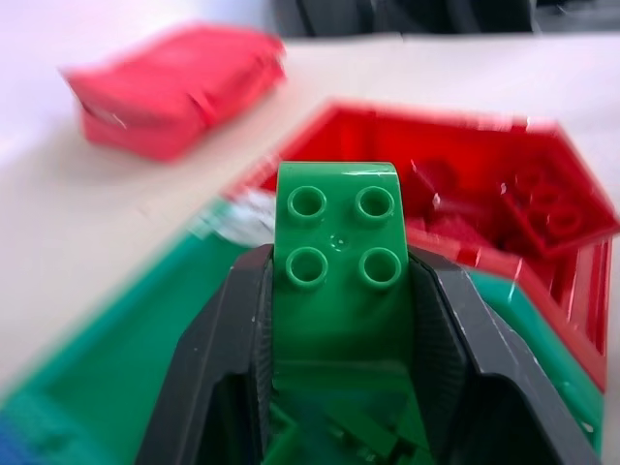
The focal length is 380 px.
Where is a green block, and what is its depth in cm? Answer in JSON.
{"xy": [341, 283], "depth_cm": 8.6}
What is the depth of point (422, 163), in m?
0.24
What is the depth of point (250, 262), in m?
0.08
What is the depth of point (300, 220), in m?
0.09
